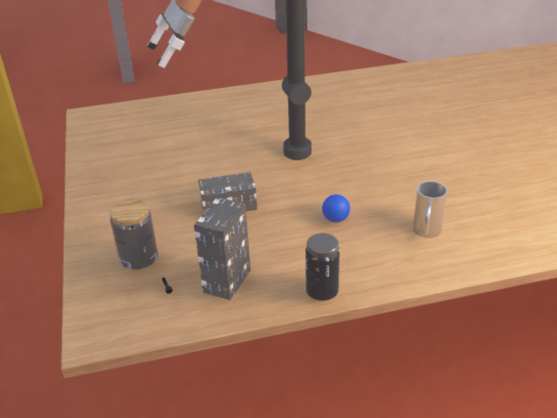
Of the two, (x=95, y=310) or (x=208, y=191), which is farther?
(x=208, y=191)

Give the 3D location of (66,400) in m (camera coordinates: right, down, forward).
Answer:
(-0.653, 0.588, 2.080)

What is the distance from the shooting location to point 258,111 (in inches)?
80.52

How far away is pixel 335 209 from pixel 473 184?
0.395 meters

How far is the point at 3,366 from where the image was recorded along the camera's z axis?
2197mm

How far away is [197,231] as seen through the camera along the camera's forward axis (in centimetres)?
131.7

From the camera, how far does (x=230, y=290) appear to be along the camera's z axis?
4.544ft

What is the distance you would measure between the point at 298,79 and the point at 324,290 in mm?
588

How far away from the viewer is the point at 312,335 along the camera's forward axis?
2.259m

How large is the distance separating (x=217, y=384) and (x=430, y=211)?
989 millimetres

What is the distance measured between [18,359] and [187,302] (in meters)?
1.098

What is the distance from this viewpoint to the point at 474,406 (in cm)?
201.4

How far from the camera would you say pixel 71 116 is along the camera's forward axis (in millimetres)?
2057

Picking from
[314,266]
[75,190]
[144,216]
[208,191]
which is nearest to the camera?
[314,266]

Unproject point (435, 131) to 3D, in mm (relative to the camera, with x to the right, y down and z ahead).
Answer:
(446, -221, 1917)

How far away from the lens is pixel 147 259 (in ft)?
4.835

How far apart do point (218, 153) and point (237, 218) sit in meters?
0.553

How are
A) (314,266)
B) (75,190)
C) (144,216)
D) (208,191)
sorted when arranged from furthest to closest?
(75,190) > (208,191) > (144,216) > (314,266)

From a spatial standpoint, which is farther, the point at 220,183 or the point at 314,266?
the point at 220,183

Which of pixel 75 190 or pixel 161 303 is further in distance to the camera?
pixel 75 190

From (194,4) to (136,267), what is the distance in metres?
0.591

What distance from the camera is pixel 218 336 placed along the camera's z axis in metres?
1.321

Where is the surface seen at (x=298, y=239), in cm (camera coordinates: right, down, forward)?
(4.5, 6.9, 155.2)
